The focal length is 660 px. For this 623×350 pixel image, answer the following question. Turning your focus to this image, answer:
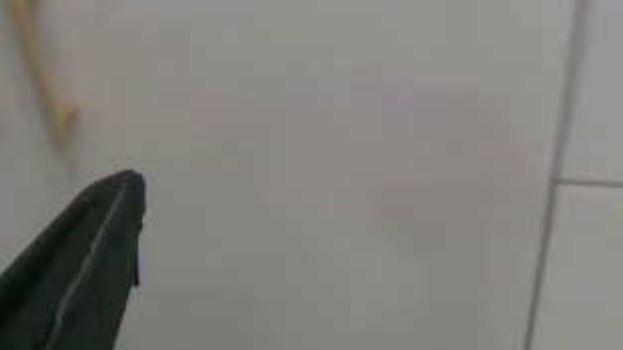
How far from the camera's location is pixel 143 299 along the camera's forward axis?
0.54m

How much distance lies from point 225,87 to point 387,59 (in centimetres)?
10.3

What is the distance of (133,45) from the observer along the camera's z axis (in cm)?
41.0

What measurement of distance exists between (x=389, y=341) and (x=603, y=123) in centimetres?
23.5

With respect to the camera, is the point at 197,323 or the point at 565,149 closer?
the point at 565,149

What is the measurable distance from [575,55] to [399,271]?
0.19 metres

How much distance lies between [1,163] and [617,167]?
0.42 meters

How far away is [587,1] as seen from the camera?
33.1 cm

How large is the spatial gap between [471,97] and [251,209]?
17.3 centimetres

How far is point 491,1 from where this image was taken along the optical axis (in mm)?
343

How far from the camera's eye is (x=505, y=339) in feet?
1.55

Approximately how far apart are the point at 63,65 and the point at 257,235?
17.0 cm

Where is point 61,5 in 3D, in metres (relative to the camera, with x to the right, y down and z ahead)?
(-0.150, -0.102, 0.407)

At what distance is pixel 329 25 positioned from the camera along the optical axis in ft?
1.22

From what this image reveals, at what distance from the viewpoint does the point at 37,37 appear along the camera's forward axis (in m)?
0.43

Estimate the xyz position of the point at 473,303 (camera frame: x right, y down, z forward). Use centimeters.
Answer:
(11.7, 9.2, 46.0)

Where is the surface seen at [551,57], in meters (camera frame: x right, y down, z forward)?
(0.130, -0.064, 0.351)

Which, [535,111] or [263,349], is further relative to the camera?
[263,349]

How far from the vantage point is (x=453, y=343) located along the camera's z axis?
1.595 ft

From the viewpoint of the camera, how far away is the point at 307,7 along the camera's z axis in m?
0.37
